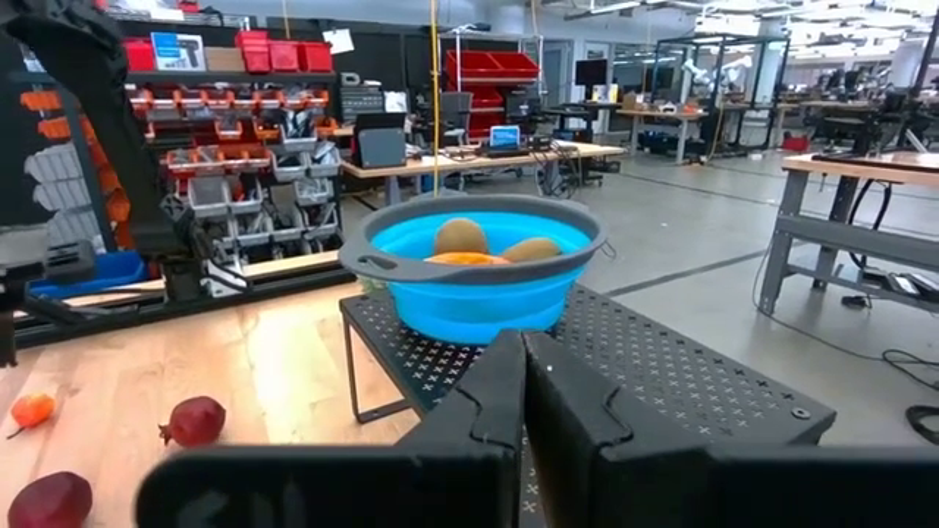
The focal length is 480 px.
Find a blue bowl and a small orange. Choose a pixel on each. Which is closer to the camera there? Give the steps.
Blue bowl: at (461, 302), depth ≈ 32.2 cm
Small orange: at (34, 408), depth ≈ 48.2 cm
Depths: 32.2 < 48.2
Answer: blue bowl
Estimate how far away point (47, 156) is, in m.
2.21
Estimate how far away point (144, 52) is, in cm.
200.7
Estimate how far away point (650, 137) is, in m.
6.65
